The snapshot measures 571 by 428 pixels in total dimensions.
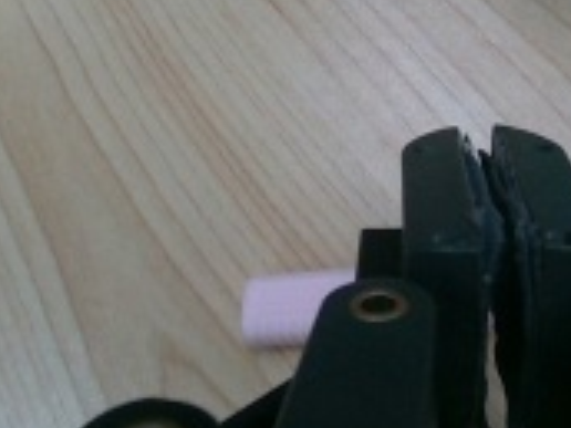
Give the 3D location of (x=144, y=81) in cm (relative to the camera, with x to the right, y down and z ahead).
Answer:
(-3.1, -3.0, 16.7)

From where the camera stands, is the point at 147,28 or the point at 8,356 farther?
the point at 147,28

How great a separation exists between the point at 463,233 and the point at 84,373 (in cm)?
9.2

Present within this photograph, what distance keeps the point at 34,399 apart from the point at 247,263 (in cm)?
4.5

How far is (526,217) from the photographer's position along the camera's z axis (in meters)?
0.077

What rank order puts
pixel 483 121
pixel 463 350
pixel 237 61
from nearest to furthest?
1. pixel 463 350
2. pixel 483 121
3. pixel 237 61

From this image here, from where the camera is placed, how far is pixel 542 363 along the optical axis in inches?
2.85

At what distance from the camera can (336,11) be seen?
6.27 inches

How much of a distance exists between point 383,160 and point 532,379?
0.074m

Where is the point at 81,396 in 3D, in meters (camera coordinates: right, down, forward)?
(-0.036, 0.033, 0.143)

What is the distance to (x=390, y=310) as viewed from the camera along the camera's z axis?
0.072 metres

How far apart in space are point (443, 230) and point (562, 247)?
0.042ft

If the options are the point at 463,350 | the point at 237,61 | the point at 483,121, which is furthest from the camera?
the point at 237,61

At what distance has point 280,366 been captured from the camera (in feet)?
0.416

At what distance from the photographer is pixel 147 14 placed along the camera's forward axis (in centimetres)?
17.5

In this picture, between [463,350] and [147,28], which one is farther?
[147,28]

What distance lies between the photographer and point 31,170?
0.547 feet

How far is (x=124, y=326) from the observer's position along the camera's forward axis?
145 millimetres

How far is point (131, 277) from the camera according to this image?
0.490 feet

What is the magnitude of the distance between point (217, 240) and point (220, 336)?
0.019 metres

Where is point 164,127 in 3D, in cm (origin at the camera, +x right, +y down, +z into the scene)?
(-2.5, -1.9, 16.1)

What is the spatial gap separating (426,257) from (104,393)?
0.087 metres
